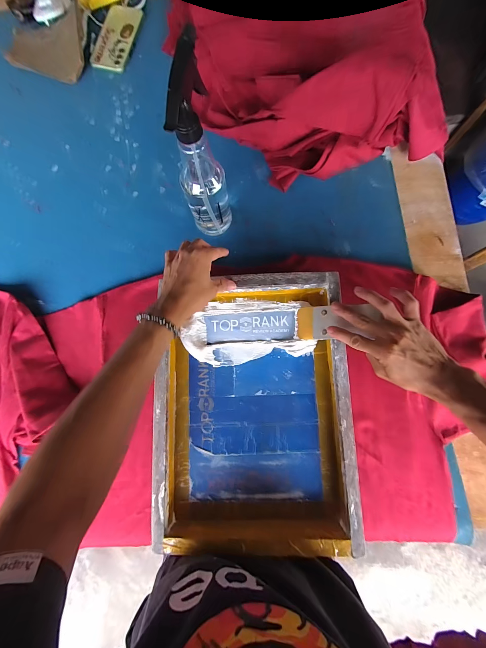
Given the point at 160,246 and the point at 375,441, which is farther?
the point at 160,246

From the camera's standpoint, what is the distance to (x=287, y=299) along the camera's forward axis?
1.474 ft

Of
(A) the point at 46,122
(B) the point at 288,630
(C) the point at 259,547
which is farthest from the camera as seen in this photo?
(A) the point at 46,122

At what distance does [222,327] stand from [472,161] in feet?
4.481

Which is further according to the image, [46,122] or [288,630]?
[46,122]

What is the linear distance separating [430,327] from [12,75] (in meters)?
0.967

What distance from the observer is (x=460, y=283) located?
0.445m

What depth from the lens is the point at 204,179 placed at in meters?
0.377

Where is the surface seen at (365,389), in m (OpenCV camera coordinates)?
(0.196, 0.105, 0.414)

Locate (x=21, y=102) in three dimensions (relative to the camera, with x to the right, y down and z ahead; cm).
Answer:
(-46.9, -46.8, 54.6)

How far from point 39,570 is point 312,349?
0.381 metres

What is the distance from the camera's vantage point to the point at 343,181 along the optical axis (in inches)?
18.73

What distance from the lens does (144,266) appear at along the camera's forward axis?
18.93 inches

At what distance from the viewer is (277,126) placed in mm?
447

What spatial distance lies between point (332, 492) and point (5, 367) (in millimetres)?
565

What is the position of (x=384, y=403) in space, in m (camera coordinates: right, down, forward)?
(0.224, 0.126, 0.409)

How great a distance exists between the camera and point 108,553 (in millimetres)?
1181

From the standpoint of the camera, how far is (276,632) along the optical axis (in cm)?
20.2

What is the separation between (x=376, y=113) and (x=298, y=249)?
243mm

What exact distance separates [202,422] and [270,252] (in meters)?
0.319

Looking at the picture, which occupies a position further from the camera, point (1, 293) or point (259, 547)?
point (1, 293)

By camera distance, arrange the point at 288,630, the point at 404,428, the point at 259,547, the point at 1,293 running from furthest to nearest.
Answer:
1. the point at 1,293
2. the point at 404,428
3. the point at 259,547
4. the point at 288,630

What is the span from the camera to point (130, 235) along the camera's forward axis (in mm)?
489
